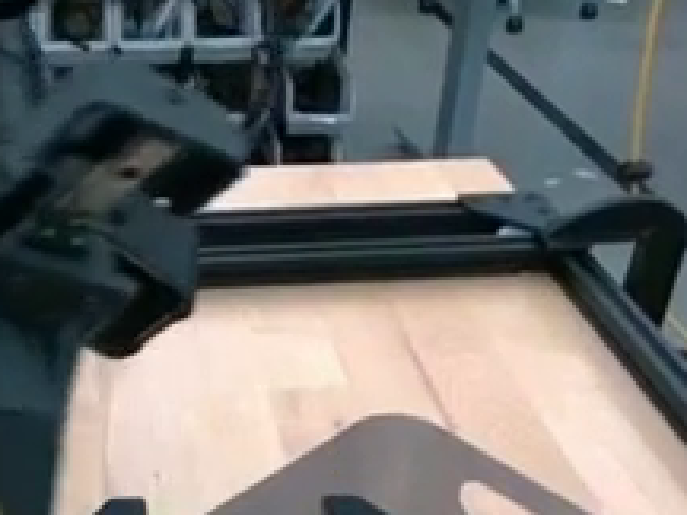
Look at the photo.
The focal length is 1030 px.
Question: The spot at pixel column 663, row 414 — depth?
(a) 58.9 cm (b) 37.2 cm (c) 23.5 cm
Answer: (a)

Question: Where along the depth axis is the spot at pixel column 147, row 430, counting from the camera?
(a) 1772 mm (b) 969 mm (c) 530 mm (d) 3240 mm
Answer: (c)

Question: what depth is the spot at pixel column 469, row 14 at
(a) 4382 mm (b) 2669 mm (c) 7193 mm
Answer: (b)

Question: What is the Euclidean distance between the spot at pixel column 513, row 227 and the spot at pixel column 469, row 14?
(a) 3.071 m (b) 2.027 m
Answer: (b)

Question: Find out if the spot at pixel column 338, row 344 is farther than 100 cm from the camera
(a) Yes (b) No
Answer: (b)

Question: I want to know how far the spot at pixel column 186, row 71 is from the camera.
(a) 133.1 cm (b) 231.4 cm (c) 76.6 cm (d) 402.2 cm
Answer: (b)

